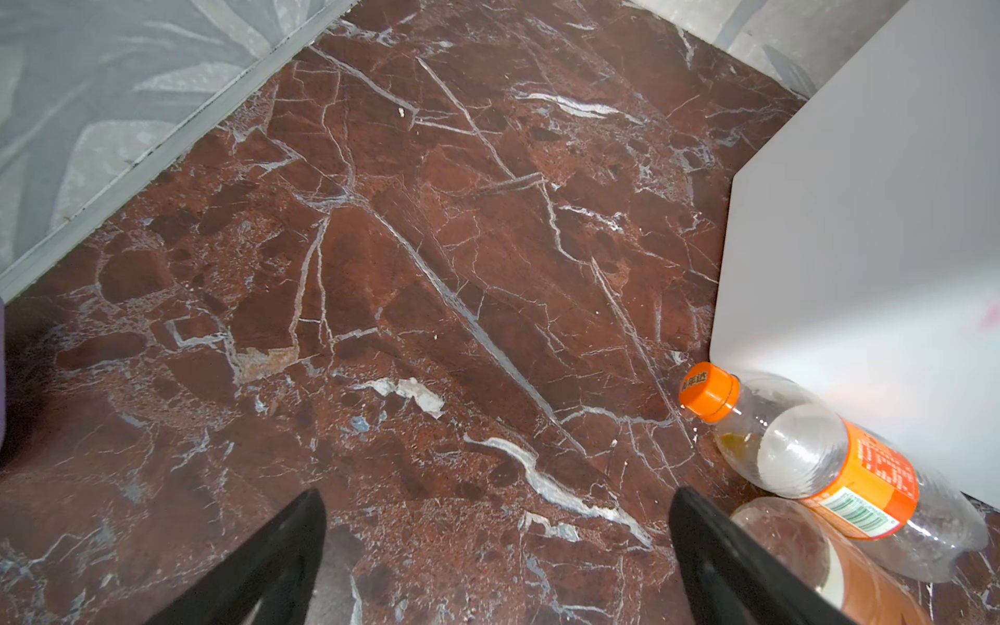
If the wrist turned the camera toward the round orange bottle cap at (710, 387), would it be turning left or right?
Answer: Right
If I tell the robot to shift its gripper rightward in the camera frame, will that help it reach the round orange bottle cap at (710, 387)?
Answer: Yes
